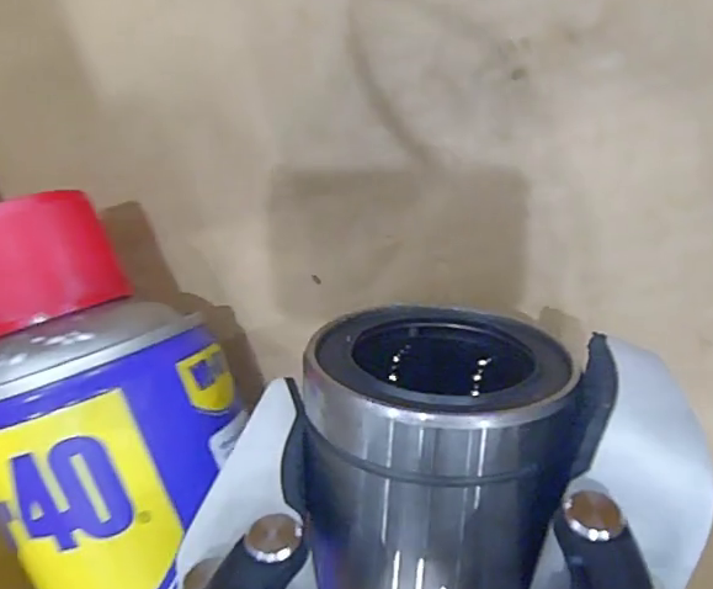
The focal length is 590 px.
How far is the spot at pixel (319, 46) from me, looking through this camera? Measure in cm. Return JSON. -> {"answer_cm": 15}
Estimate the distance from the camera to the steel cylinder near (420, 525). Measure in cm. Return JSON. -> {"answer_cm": 10}
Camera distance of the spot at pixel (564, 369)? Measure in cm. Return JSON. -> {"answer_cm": 10}
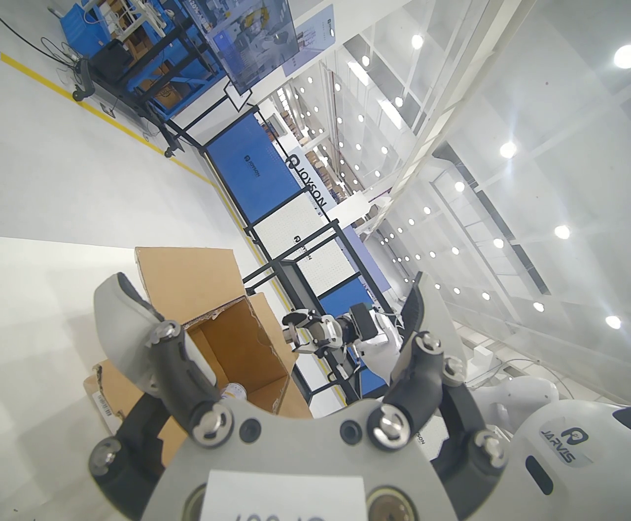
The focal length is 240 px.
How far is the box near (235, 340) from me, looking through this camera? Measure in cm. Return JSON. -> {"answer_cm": 59}
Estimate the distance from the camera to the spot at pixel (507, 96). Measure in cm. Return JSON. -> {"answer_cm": 354}
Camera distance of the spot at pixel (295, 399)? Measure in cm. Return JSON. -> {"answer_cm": 53}
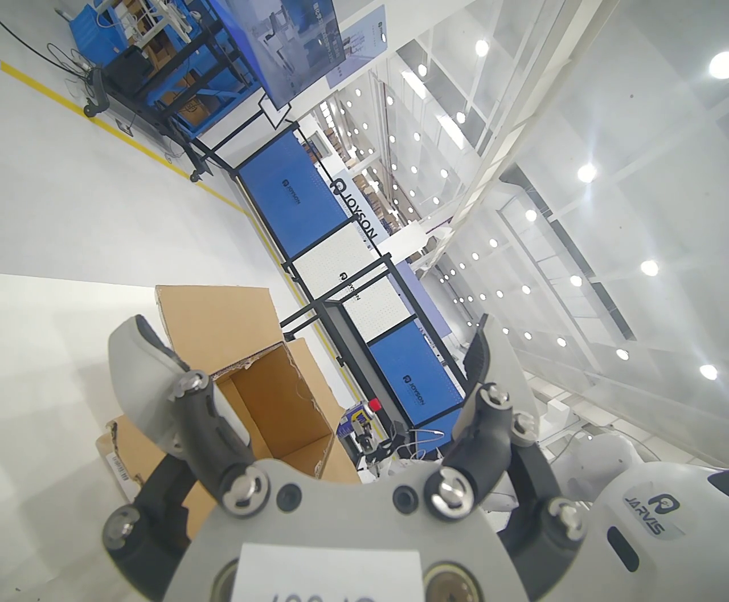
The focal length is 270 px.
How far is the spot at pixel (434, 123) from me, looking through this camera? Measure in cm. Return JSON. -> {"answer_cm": 469}
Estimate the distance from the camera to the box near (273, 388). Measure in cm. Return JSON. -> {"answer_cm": 59}
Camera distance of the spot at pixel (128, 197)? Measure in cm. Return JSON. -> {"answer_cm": 155}
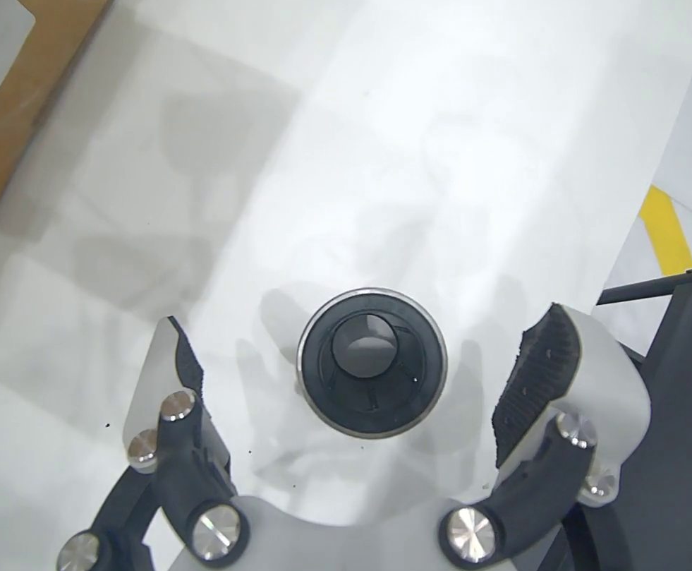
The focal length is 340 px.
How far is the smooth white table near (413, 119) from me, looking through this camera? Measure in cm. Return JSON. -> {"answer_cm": 19}
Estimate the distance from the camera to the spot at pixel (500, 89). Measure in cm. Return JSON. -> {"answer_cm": 19}
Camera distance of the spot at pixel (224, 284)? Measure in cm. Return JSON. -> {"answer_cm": 19}
